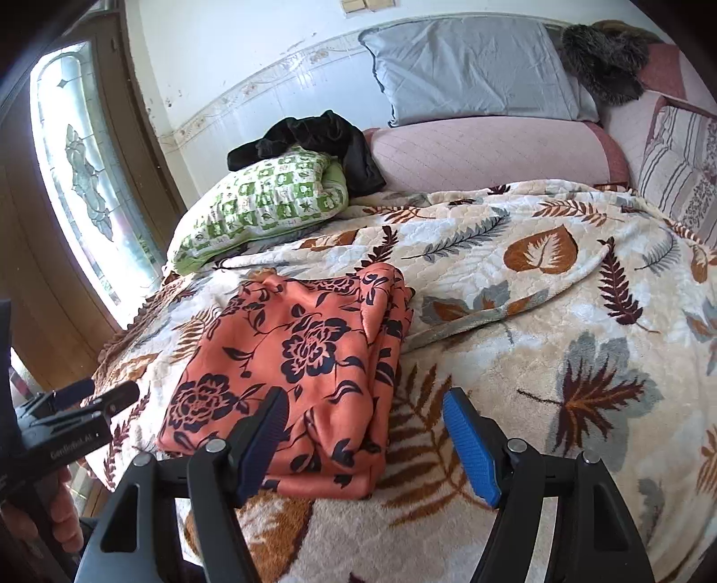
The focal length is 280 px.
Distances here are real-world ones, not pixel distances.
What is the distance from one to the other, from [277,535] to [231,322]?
8.93 inches

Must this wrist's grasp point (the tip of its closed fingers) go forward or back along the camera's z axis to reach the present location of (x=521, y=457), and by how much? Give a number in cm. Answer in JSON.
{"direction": "back", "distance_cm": 6.2}

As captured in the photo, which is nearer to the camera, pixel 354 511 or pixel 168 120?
pixel 354 511

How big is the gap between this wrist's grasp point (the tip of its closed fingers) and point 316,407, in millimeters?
64

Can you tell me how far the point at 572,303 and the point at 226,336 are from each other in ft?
1.312

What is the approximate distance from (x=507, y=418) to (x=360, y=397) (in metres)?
0.125

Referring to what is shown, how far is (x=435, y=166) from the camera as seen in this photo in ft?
1.846

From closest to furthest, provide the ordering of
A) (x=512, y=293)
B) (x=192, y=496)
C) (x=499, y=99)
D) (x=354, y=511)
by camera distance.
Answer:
(x=192, y=496)
(x=354, y=511)
(x=512, y=293)
(x=499, y=99)

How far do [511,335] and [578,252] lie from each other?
0.227m

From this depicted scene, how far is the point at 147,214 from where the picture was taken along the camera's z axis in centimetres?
85.2

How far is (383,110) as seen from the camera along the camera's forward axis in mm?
723

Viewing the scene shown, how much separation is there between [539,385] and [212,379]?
30.4cm

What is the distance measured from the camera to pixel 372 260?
1.478ft

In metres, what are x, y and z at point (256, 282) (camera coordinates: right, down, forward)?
(-0.151, -0.047, 0.365)

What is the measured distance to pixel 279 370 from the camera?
0.242m

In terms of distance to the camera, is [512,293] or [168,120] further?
[168,120]

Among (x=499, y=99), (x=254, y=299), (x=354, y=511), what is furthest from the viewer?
(x=499, y=99)

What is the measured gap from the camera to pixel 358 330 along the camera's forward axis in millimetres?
222

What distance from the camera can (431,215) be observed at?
0.527m

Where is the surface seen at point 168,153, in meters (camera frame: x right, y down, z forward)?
(-0.911, -0.758, 0.872)

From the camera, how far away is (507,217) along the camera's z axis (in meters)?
0.454

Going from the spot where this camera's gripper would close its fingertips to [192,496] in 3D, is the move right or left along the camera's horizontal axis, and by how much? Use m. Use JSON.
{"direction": "left", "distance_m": 0.047}

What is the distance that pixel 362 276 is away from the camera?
1.039 ft

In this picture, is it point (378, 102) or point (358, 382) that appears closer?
point (358, 382)

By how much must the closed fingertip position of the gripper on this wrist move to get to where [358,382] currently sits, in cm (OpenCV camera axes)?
(-0.5, 0.7, 4.8)

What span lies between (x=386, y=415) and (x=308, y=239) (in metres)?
0.484

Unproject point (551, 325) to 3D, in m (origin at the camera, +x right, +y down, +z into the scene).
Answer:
(0.203, 0.010, 0.248)
